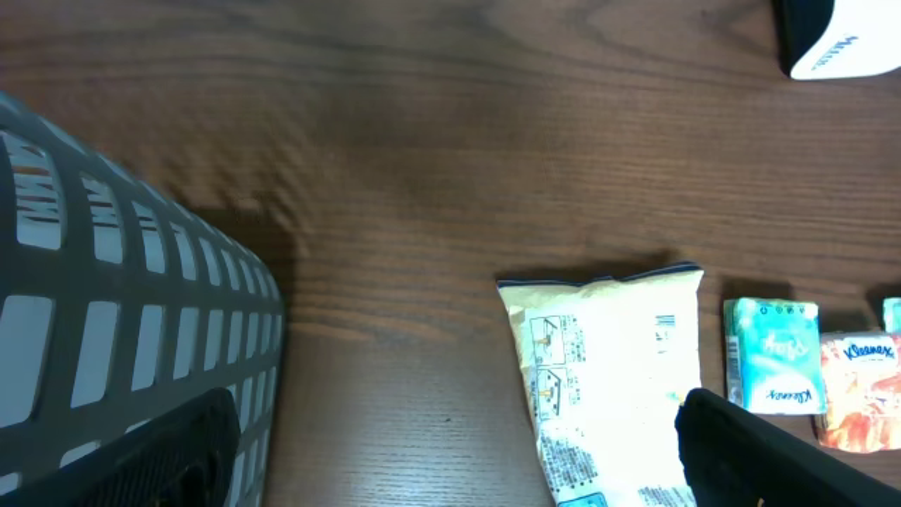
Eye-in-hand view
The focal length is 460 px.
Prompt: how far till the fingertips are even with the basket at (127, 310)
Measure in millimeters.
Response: ~45 mm

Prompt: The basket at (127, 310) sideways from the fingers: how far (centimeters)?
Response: Left: 9.8 cm

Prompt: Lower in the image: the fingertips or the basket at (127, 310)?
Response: The fingertips

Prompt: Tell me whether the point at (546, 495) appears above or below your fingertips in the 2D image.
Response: Below

